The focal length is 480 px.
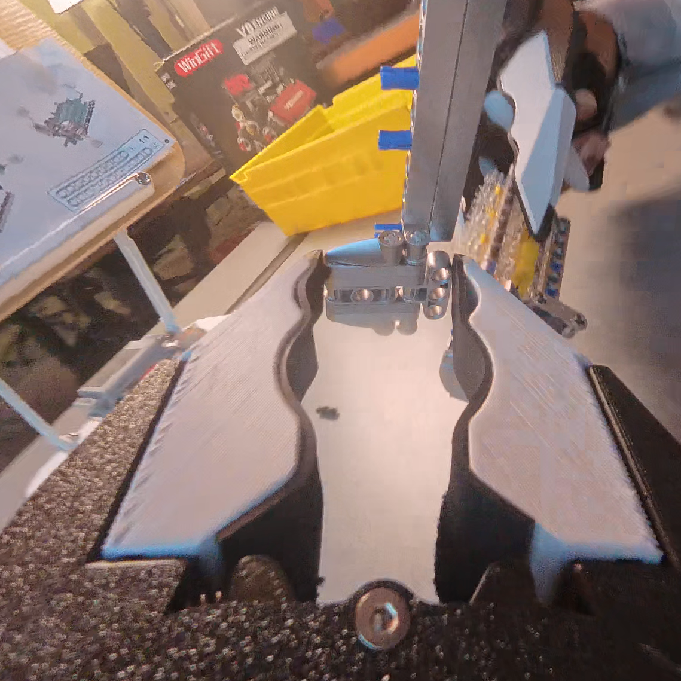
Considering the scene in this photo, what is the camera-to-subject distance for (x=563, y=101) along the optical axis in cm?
18.6

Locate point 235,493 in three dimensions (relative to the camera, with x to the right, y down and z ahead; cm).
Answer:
(-1.4, 2.2, 7.3)

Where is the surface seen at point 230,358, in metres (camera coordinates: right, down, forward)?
(-0.021, 0.003, 0.098)

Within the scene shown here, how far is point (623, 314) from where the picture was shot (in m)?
0.241

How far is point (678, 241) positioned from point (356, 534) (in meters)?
0.242

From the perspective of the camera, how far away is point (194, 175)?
6.518ft

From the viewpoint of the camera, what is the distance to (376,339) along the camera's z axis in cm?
35.4

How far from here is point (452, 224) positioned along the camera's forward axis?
5.12 inches

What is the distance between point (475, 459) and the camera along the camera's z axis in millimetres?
74

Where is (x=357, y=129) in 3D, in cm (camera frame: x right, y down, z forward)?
(1.9, -20.6, 45.3)

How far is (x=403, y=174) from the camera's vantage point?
47.3 cm

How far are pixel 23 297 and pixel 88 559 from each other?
353 mm

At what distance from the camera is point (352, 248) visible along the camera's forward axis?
141mm

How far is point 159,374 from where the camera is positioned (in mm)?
96
